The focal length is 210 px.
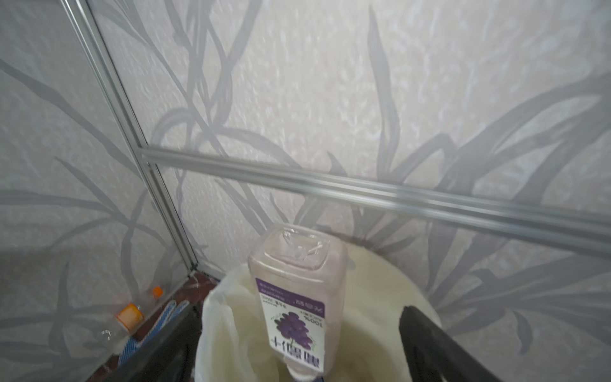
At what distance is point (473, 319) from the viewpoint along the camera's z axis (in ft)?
1.192

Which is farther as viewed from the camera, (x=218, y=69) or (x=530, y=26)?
(x=218, y=69)

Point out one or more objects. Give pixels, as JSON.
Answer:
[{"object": "bottle", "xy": [296, 310]}]

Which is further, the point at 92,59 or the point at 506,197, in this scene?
the point at 92,59

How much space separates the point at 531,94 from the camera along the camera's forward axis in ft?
0.697

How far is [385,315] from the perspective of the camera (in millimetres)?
336

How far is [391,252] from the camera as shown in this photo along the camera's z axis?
37.8 centimetres

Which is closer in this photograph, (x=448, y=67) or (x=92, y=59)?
(x=448, y=67)

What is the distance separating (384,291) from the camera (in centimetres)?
32.8

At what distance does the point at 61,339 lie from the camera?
19.61 inches

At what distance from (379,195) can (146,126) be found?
56.2 centimetres

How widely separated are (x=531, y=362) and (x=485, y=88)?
0.421 meters

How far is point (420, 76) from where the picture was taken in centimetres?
24.6

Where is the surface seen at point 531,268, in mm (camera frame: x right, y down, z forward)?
(312, 94, 286)

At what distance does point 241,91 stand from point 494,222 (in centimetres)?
39.9

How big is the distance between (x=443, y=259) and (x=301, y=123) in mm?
303

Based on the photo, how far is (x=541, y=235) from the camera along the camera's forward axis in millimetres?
237

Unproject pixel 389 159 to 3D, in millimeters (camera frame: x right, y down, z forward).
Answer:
(130, -43, 305)
